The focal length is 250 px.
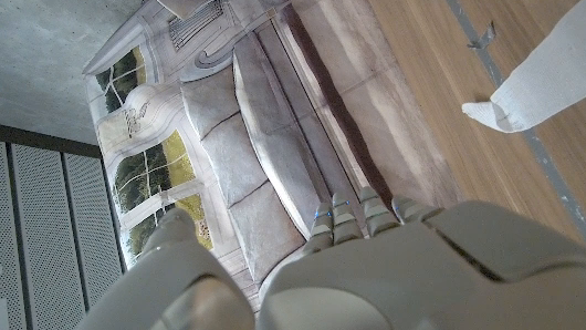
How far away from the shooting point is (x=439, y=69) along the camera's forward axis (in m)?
0.388

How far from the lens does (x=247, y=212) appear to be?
0.620 meters

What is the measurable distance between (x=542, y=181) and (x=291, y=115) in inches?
18.51

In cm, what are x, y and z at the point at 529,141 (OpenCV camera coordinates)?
(25.0, -2.3, 25.1)

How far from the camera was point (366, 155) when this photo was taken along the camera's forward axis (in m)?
0.543

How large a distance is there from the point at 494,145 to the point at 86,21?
4.116ft

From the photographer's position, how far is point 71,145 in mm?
1422

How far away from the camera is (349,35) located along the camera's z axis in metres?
0.617

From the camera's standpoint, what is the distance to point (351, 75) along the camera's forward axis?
59.7cm

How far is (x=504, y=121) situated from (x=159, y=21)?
38.70 inches

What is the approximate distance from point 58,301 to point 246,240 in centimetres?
102.7

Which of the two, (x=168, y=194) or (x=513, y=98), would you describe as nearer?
(x=513, y=98)

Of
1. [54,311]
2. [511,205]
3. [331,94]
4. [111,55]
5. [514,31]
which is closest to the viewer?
[514,31]

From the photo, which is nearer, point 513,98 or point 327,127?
point 513,98

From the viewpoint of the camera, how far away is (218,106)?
2.226ft

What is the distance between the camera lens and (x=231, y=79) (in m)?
0.708

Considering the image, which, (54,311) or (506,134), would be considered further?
(54,311)

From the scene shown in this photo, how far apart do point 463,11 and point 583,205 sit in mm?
217

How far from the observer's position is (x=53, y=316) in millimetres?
1010

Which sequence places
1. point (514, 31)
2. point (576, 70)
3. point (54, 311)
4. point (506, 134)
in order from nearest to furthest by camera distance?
1. point (576, 70)
2. point (514, 31)
3. point (506, 134)
4. point (54, 311)

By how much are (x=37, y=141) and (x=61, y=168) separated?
153mm

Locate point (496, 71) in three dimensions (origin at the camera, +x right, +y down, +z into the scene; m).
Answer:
(0.221, -0.092, 0.263)

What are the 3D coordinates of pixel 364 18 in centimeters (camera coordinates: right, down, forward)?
(17.5, -32.5, 61.4)
